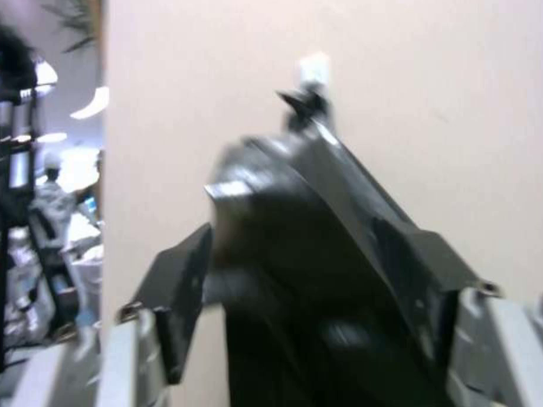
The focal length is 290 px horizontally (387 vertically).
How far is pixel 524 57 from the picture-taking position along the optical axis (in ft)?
0.969

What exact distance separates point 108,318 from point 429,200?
655 mm

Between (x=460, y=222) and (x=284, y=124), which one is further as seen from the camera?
(x=284, y=124)

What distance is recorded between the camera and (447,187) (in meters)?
0.324

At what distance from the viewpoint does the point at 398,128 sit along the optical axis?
35.5 centimetres

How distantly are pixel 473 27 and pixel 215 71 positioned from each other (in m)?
0.389

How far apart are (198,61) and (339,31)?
0.279 meters

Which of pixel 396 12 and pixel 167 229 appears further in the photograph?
pixel 167 229

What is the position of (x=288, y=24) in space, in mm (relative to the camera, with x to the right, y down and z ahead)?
(27, -211, 451)

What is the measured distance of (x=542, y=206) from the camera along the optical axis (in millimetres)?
281

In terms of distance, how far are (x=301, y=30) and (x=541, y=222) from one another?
345mm

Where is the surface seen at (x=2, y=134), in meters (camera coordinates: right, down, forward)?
(-0.966, -0.185, 1.024)

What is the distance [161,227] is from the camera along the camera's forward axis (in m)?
0.573

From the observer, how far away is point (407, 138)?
34.9 cm

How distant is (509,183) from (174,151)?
52.0 centimetres

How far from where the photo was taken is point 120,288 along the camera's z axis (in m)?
0.631

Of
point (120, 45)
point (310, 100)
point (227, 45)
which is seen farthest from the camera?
point (120, 45)

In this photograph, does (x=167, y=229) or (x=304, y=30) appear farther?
(x=167, y=229)

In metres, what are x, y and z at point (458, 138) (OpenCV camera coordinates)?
(0.212, -0.056, 0.322)

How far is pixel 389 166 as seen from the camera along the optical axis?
35.8 centimetres

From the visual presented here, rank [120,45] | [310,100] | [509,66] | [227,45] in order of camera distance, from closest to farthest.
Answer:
[509,66] < [310,100] < [227,45] < [120,45]

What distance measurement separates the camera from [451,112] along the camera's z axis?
1.070 feet

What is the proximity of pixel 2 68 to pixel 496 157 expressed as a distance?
1.389m
